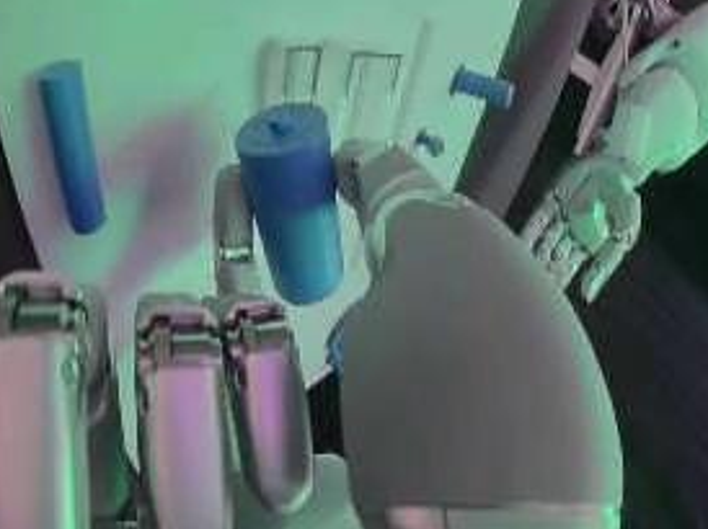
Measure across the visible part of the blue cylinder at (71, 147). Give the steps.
Physical size ≈ 4.9 cm
Opposite edges: (57, 62), (86, 233)
Size in the image = √((86 - 57)² + (233 - 62)²) = 173 px
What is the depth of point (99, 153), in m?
0.11
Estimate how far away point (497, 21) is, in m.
0.26
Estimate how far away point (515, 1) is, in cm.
26.5
